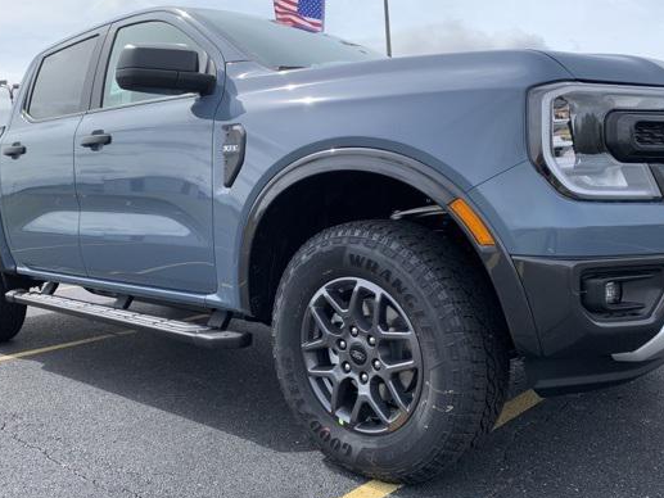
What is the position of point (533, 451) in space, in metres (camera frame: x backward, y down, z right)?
(-2.57, 0.79, 0.78)

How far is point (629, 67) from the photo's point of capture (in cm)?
203

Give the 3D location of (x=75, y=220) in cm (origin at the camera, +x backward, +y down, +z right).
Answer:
(-352, -15, -138)

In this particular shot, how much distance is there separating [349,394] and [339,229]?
0.61 m

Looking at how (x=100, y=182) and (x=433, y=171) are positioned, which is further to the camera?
(x=100, y=182)

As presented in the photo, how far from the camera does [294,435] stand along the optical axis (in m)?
2.83

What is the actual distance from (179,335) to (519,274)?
151 centimetres

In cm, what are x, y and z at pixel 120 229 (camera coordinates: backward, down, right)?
(-321, -10, -103)

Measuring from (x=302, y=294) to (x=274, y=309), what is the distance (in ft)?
0.61

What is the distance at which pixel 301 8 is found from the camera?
45.2ft

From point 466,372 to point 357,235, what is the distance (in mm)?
600

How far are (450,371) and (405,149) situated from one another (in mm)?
723

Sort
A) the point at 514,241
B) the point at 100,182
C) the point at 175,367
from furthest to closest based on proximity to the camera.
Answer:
1. the point at 175,367
2. the point at 100,182
3. the point at 514,241

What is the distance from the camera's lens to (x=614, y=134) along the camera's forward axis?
6.24 ft

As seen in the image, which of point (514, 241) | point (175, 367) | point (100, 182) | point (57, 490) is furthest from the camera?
point (175, 367)

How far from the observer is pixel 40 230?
12.6 ft

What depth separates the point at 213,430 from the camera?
9.57 feet

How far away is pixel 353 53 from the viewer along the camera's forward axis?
367 centimetres

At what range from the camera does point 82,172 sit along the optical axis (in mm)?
3407

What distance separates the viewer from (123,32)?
358 cm

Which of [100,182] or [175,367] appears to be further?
[175,367]

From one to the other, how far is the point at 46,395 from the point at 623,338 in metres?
2.89

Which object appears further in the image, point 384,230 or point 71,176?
point 71,176
